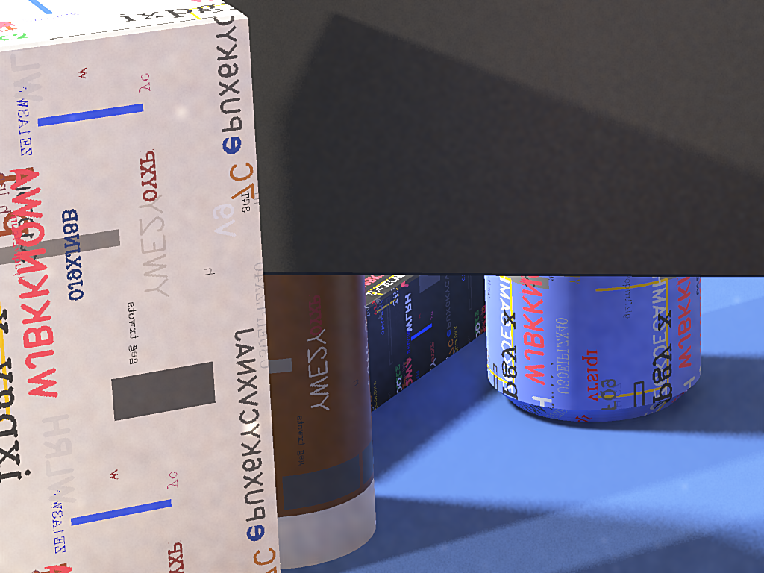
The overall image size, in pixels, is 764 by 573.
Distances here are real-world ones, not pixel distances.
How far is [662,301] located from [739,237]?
6.73 inches

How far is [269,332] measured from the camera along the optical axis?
75.6 cm

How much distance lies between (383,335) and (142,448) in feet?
0.910

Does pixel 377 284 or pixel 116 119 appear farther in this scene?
pixel 377 284

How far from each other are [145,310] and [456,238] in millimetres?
116

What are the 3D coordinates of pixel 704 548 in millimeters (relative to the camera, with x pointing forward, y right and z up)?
(779, 85, -69)

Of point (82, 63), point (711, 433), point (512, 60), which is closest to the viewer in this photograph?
point (82, 63)

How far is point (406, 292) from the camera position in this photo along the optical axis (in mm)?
891

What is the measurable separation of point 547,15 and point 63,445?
6.19 inches

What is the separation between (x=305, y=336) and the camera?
75.9 cm

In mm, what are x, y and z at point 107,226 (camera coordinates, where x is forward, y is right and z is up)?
(591, -55, 12)

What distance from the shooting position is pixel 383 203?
694 millimetres

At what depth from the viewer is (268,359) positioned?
758 millimetres

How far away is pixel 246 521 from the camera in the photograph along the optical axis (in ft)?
2.043

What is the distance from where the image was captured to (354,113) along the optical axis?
0.687 meters

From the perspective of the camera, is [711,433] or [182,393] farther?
[711,433]

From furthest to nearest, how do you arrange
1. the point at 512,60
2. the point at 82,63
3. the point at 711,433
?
the point at 711,433 → the point at 512,60 → the point at 82,63

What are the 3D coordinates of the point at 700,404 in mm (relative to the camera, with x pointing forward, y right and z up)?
(877, 95, -35)

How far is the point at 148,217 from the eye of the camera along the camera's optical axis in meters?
0.594

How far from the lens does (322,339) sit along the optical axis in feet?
2.499

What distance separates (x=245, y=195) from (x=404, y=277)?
29.5 cm
